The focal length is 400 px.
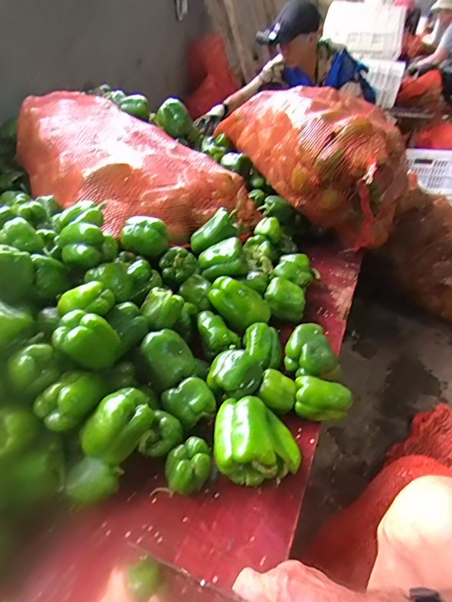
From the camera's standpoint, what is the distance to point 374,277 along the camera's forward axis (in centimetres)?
133.1

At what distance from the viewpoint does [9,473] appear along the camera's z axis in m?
0.477

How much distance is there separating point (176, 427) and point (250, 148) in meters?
0.784

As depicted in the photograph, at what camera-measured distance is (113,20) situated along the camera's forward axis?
1545 millimetres

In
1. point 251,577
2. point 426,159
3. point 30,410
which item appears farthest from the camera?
point 426,159

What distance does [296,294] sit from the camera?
2.698 ft

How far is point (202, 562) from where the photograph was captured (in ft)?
1.597

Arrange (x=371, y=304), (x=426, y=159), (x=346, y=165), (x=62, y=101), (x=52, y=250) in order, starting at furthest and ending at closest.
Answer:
(x=426, y=159)
(x=371, y=304)
(x=62, y=101)
(x=346, y=165)
(x=52, y=250)

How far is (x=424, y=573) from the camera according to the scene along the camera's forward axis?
38.5 cm

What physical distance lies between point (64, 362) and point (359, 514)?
0.566 meters

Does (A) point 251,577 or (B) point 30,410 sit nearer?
(A) point 251,577

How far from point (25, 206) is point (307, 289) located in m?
0.604

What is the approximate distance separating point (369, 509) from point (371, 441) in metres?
0.257

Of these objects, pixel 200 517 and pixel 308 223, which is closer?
pixel 200 517

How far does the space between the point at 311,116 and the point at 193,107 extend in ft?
4.052

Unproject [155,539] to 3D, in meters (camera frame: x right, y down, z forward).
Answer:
(-0.088, 0.298, 0.501)

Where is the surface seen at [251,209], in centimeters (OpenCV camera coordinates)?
(6.3, -22.8, 99.7)

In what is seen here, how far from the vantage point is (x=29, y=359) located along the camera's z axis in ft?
1.627

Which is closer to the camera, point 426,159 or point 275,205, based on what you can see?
point 275,205

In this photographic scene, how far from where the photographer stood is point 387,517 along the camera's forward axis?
0.437 meters

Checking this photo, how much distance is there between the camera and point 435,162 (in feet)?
7.235

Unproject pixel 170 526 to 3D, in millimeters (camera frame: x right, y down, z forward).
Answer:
(-71, 288, 513)

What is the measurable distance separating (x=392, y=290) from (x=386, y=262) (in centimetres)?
9.5
